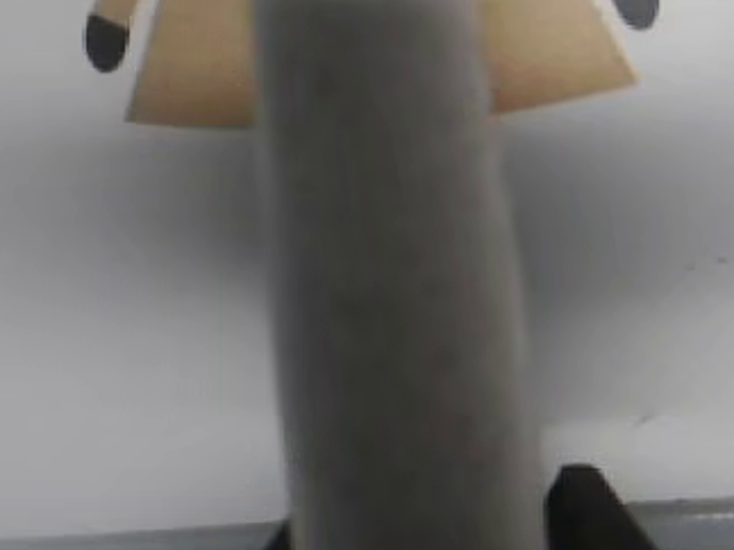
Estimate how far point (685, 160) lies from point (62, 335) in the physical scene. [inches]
3.2 in

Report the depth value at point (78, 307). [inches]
5.8 in

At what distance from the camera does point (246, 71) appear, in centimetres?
13.4 cm

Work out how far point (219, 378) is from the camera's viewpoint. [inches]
5.8 in

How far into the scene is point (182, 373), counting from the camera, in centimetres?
14.8 cm

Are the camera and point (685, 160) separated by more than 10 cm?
yes

